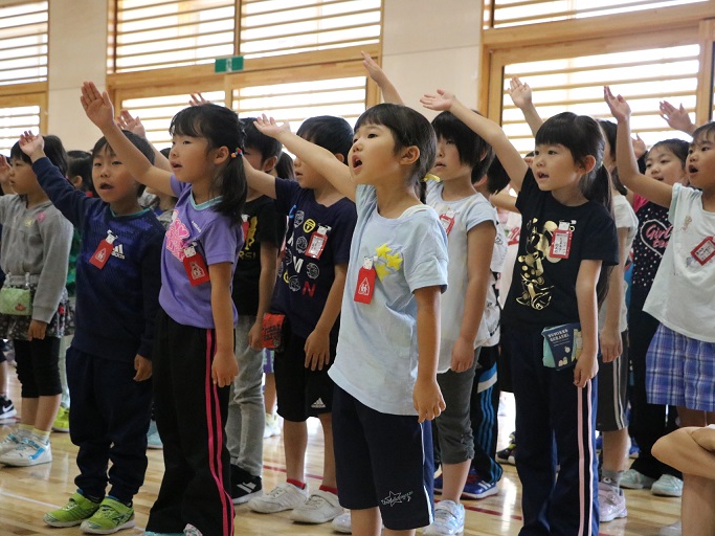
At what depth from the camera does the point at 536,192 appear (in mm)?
2410

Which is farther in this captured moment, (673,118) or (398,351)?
(673,118)

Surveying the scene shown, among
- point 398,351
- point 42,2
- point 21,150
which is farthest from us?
point 42,2

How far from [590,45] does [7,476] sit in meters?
3.86

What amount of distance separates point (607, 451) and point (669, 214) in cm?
86

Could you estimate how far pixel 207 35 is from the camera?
6.78 m

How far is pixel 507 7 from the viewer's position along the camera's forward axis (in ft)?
17.4

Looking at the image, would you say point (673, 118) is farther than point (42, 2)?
No

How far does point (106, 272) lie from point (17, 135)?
19.6ft

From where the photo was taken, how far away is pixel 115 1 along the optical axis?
727 cm

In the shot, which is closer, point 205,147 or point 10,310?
point 205,147

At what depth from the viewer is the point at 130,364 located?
2560mm

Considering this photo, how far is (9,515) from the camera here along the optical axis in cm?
267

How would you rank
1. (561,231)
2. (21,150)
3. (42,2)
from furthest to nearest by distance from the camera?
(42,2)
(21,150)
(561,231)

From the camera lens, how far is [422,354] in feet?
6.03

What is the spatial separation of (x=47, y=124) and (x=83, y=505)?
18.6 feet

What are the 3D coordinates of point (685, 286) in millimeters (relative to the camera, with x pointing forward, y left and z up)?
(2864, -1102, -62)

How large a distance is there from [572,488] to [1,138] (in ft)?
23.7

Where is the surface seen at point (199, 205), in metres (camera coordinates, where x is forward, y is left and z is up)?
(2.36, 0.44, 0.17)

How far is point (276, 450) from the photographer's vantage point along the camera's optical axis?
12.2 feet

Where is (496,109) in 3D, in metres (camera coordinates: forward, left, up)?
(5.35, -0.87, 1.00)

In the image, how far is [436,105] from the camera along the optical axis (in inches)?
92.5

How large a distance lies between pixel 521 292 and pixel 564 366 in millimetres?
245
